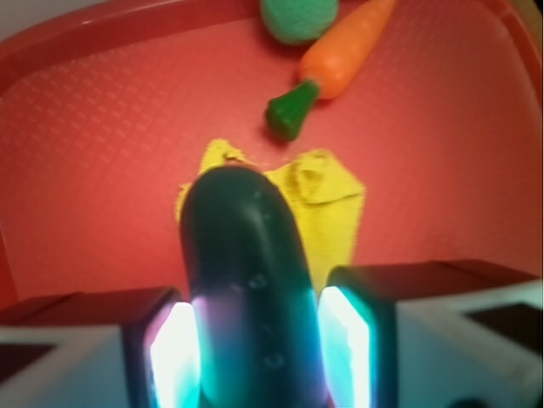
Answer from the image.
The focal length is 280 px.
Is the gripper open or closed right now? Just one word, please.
Open
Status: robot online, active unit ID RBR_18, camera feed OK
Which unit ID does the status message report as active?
RBR_18
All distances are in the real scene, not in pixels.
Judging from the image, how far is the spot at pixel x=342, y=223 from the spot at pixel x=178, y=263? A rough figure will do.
About 9 centimetres.
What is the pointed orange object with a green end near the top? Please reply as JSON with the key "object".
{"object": "toy carrot"}
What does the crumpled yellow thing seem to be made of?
It seems to be made of soft fabric.
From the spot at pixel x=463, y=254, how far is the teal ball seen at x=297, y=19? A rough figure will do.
About 17 centimetres.
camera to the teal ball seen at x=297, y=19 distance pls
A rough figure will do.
About 14 centimetres.
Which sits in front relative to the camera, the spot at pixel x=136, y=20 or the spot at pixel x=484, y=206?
The spot at pixel x=136, y=20.
